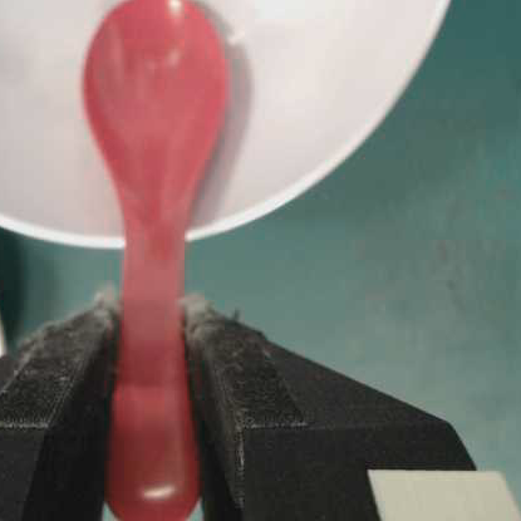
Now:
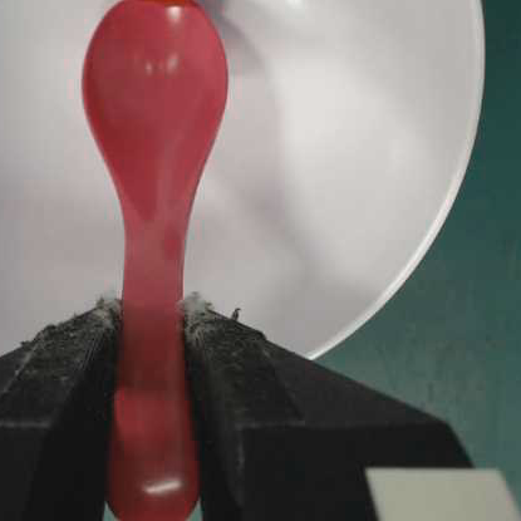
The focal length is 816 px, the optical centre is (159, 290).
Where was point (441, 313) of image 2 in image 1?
[451, 166]
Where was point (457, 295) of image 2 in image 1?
[467, 145]
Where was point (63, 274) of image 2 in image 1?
[50, 129]
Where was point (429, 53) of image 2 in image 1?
out of view
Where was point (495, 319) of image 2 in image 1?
[508, 169]
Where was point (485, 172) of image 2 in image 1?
[493, 7]
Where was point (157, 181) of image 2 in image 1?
moved
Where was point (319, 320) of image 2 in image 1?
[316, 150]
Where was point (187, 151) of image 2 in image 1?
moved
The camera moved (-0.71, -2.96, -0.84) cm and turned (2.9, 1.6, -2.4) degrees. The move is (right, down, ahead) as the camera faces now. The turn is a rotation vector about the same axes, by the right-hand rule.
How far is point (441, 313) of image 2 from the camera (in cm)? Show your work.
Same point in image 1: (451, 166)
Lens distortion: small
With the camera's turn undone = (451, 166) rotated by (-2.9, -1.6, 2.4) degrees = (428, 221)
Shift in y = 221 - 313 = -92 px
Pixels from centre = 221 - 290 = -69 px
Depth = (focal length * move down - pixels from centre * move ahead) / shift = (816 * (-2.96) - (-69) * (-0.84)) / (-92) = (-2415.36 - 57.96) / (-92) = -2473.32 / (-92) = 26.9 cm
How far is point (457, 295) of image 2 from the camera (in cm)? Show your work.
Same point in image 1: (467, 145)
Lens distortion: small
With the camera's turn undone = (467, 145) rotated by (-2.9, -1.6, 2.4) degrees = (444, 201)
Shift in y = 201 - 295 = -94 px
Pixels from centre = 201 - 290 = -89 px
Depth = (focal length * move down - pixels from centre * move ahead) / shift = (816 * (-2.96) - (-89) * (-0.84)) / (-94) = (-2415.36 - 74.76) / (-94) = -2490.12 / (-94) = 26.5 cm
